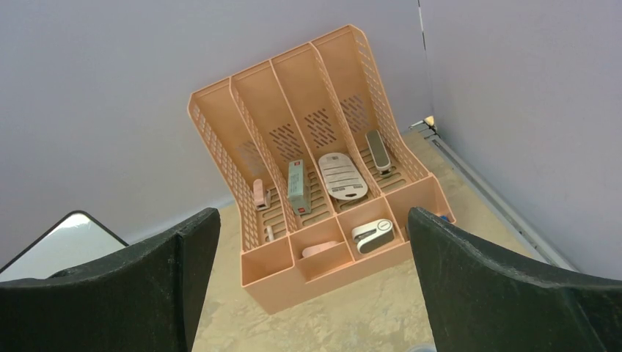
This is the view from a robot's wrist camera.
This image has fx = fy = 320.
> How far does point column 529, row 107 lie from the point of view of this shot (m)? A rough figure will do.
Maybe 0.41 metres.
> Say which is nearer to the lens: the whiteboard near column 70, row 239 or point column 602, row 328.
Point column 602, row 328 is closest.
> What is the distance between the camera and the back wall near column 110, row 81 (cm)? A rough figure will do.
Roughly 58 centimetres from the viewpoint.
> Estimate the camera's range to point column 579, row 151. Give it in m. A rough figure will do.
The camera is 0.35 metres from point column 579, row 151.
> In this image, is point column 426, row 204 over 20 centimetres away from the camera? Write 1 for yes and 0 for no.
1
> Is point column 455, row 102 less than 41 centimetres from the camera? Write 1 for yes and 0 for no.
0
